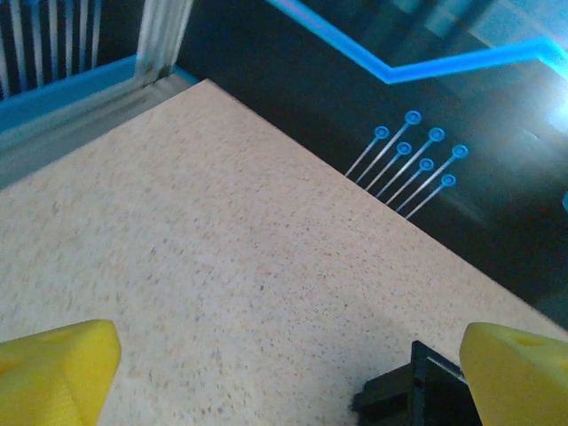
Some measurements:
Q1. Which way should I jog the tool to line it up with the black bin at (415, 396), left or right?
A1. Right

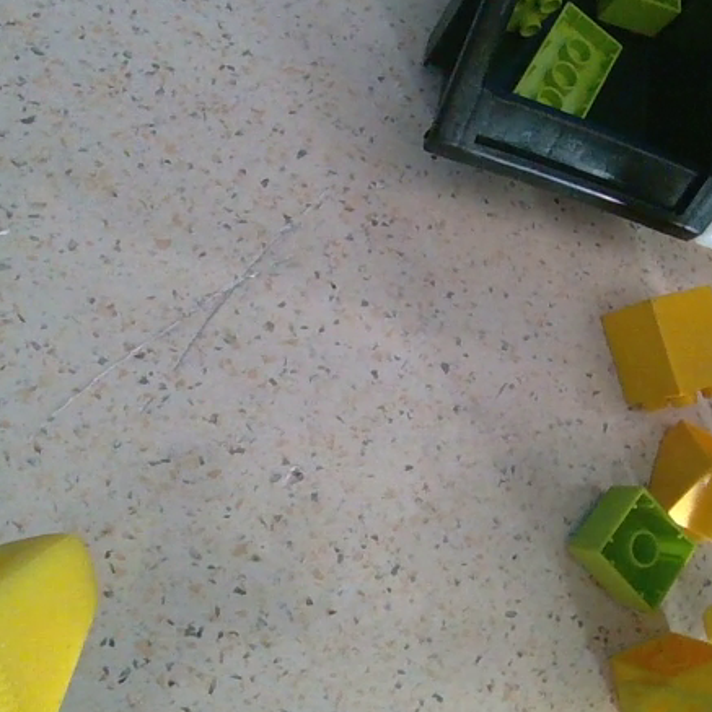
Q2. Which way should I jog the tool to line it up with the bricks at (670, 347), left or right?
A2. Right

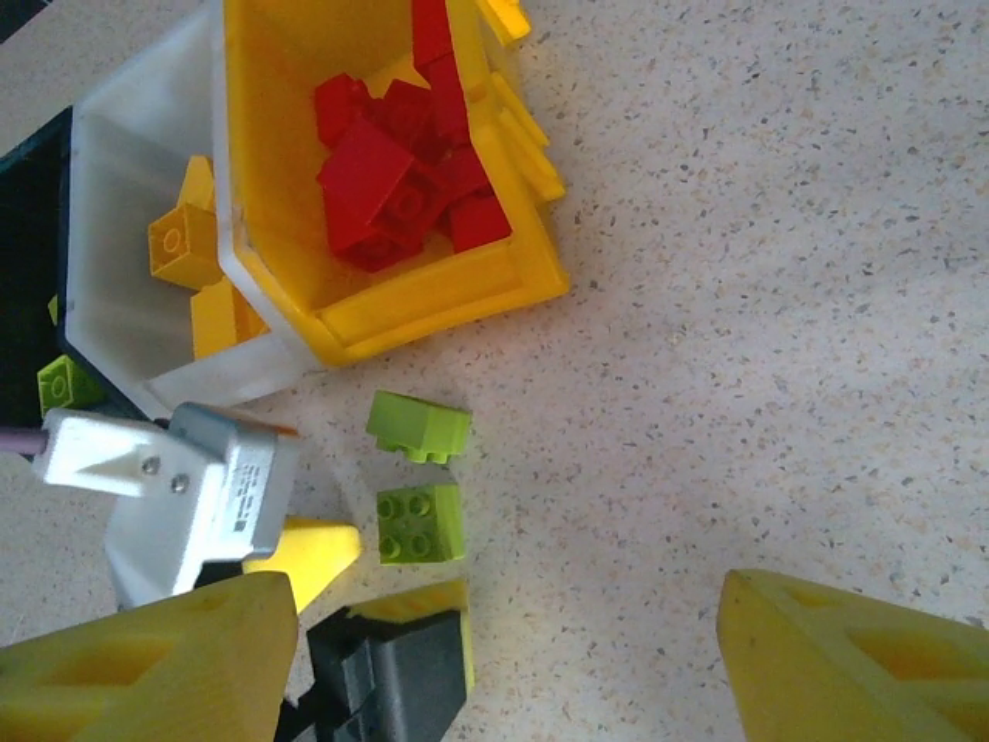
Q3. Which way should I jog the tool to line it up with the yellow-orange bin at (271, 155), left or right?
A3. Left

